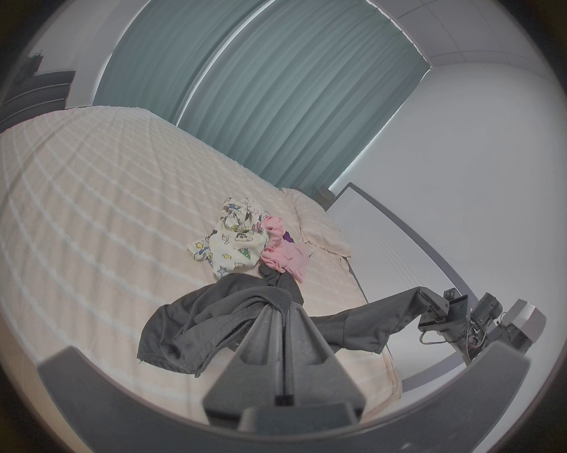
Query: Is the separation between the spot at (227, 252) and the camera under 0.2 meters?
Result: Nope
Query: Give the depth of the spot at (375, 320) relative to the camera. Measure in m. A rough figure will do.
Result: 0.20 meters
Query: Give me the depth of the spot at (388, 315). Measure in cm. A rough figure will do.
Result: 19 centimeters
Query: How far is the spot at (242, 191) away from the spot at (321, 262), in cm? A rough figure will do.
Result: 58 centimeters
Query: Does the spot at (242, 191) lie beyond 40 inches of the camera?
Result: Nope
